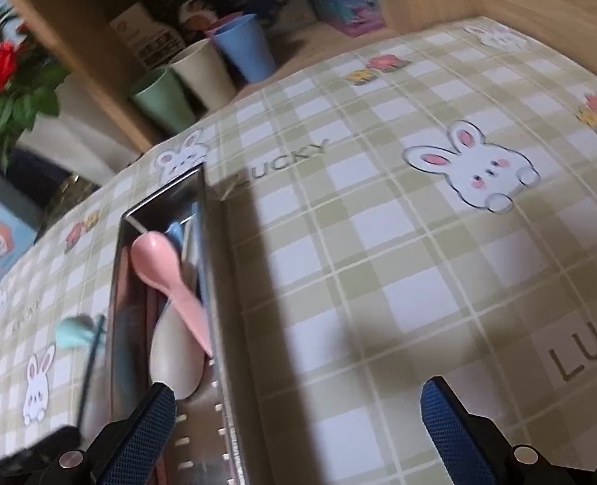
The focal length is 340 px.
Estimate depth: the cream spoon near <171, 350>. (in inches) No need to be exact.
Around 8 inches
From the camera, how far is the pink spoon near <166, 271>? (in inches) No need to be exact.
Around 10 inches
How much distance separates the camera from point <342, 381>? (in inches) No need to be exact.
Around 7 inches
